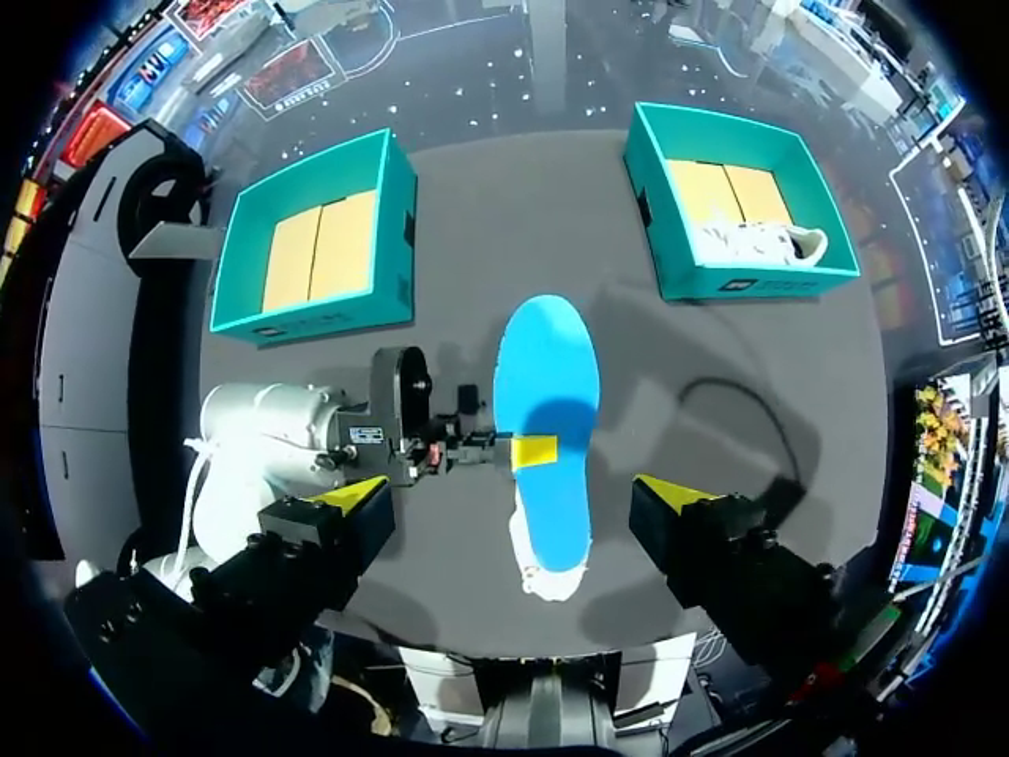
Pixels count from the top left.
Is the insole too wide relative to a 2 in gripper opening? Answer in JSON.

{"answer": true}

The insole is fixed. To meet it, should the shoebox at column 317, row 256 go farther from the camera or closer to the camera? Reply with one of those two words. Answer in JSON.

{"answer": "closer"}

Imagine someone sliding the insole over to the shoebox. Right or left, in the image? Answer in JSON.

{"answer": "left"}

